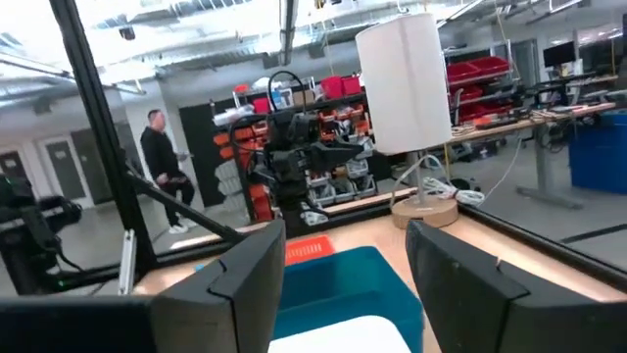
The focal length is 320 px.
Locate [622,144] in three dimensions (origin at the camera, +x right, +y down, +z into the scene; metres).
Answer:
(2.433, -0.264, 2.474)

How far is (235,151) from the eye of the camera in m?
2.69

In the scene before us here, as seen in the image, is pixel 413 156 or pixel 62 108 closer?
pixel 413 156

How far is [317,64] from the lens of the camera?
4819mm

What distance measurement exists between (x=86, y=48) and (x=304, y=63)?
172.86 inches

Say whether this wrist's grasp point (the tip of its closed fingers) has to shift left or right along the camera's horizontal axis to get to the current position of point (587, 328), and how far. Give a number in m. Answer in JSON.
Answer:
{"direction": "right", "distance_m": 0.027}

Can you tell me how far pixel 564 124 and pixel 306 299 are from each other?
10.982 ft

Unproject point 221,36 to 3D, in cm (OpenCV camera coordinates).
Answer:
(-131.9, -199.9, 444.8)

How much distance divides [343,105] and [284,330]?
2112mm

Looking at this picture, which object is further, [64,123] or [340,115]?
[64,123]

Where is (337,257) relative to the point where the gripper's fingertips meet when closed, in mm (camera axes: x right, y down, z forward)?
(23, 101, 367)

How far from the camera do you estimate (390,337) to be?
0.917ft

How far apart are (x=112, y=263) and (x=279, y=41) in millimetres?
4555

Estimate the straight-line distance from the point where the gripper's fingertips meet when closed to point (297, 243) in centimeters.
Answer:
48.9

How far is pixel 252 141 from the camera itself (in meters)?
2.57

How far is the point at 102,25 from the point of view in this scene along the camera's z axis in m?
3.67

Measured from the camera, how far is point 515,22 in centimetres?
474.3

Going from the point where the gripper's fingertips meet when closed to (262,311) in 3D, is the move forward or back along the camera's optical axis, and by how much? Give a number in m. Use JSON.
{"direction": "back", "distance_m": 0.034}

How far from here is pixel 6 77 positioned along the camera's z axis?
4.00m

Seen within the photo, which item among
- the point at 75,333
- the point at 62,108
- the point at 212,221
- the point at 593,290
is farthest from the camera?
the point at 62,108

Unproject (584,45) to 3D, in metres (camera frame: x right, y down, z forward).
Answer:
(3.685, -1.811, 4.275)

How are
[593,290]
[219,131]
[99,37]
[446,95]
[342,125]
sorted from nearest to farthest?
[593,290] < [446,95] < [342,125] < [219,131] < [99,37]

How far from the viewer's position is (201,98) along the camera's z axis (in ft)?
15.57

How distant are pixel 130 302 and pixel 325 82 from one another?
250.9 centimetres

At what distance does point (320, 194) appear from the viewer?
2441mm

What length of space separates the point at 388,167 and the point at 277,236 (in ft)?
11.86

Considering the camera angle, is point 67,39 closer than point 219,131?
Yes
